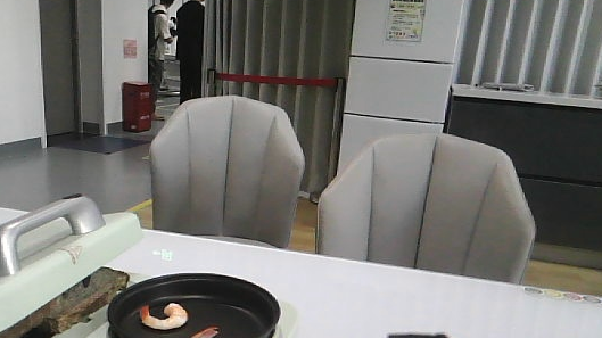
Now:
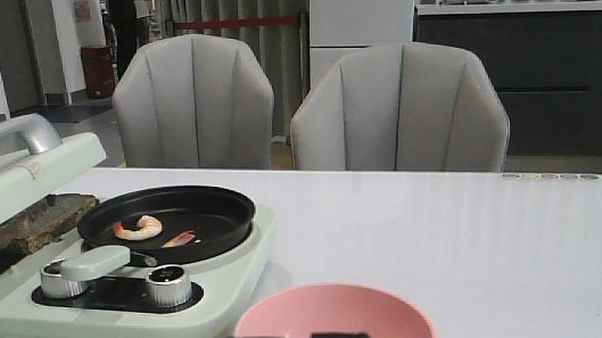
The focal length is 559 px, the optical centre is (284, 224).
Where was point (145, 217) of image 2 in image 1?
[172, 305]
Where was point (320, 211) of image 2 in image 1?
[340, 306]
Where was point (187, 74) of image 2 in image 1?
[223, 133]
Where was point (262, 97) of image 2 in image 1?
[293, 164]
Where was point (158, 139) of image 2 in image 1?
[188, 191]
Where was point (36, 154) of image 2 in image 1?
[79, 235]
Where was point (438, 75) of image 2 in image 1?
[468, 170]
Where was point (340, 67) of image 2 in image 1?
[373, 150]
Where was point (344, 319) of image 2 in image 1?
out of view
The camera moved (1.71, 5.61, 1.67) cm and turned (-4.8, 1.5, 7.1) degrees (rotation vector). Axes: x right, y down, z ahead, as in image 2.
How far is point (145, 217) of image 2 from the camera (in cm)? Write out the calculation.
Same point in image 1: (172, 305)
Lens distortion: small
Without the rotation = (172, 305) rotated by (4.8, -1.5, -7.1) degrees = (166, 272)
Parallax in y = 272 - 217 = 55 px
Pixels from centre = 272 - 224 = 48 px
Depth = (focal length × move down - pixels from centre × move ahead) / parallax = (559 × 5.61 - 48 × 1.67) / 55 = (3135.99 - 80.16) / 55 = 3055.83 / 55 = 55.6 cm
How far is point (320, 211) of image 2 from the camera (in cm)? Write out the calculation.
Same point in image 1: (340, 306)
Lens distortion: small
Without the rotation = (340, 306) rotated by (4.8, -1.5, -7.1) degrees = (332, 252)
Parallax in y = 252 - 211 = 41 px
Pixels from centre = 252 - 224 = 28 px
Depth = (focal length × move down - pixels from centre × move ahead) / parallax = (559 × 5.61 - 28 × 1.67) / 41 = (3135.99 - 46.76) / 41 = 3089.23 / 41 = 75.3 cm
